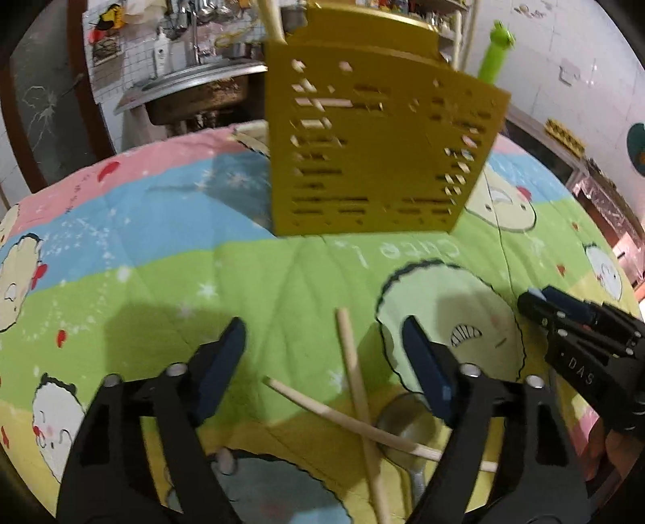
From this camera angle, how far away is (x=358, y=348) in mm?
127

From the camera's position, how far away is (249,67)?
26.70 inches

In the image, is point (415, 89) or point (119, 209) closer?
point (415, 89)

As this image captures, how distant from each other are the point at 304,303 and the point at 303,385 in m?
0.048

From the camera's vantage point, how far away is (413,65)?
92 mm

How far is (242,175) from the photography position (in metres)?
0.211

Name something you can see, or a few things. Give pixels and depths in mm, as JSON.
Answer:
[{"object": "metal spoon", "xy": [407, 427], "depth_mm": 99}]

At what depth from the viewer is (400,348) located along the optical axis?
0.127 m

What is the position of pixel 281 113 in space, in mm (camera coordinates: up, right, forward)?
(72, -21, 110)

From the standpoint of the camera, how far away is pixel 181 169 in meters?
0.213

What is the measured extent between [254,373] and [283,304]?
43 mm

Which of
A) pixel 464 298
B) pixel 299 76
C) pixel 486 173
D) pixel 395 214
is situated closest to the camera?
pixel 299 76

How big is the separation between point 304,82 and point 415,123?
0.214ft

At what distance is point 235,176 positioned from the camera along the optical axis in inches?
8.23

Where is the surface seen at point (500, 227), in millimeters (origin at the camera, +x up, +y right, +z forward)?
(28, 175, 198)

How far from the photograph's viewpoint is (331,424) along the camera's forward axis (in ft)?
0.336

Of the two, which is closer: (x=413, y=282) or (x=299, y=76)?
(x=299, y=76)

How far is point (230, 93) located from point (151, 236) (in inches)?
35.72
